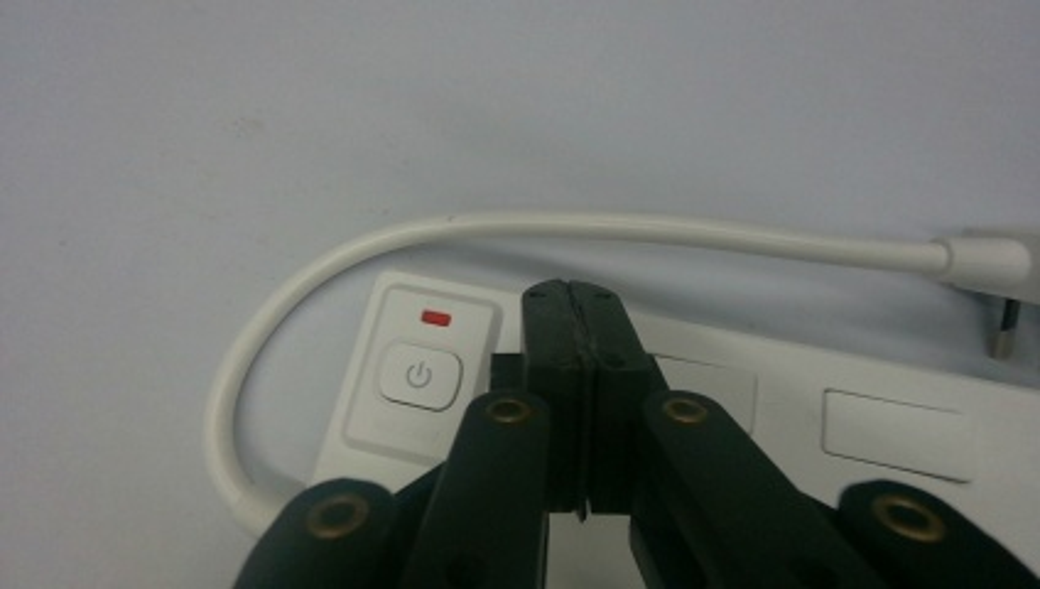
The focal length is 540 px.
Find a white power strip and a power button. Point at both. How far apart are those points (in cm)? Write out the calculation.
White power strip: at (884, 415), depth ≈ 11.3 cm
Power button: at (420, 374), depth ≈ 12.0 cm
Gap across the image ≈ 10.1 cm
Depth gap = 12.0 − 11.3 = 0.7 cm
Straight-line distance = √(gap across the image² + depth gap²) = √(10.1² + 0.7²) = 10.1 cm
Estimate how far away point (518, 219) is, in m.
0.142
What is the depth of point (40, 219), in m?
0.171
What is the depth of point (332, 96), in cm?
18.0
